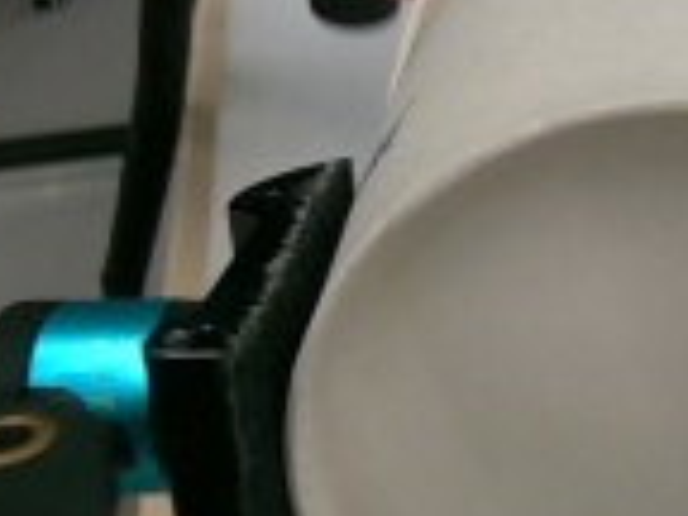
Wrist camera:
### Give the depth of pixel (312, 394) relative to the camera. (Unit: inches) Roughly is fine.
3 in.

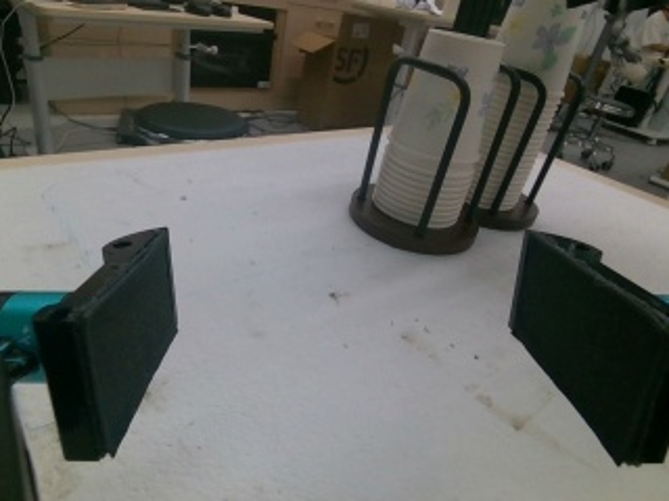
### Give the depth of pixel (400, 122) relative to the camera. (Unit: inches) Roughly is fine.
14 in.

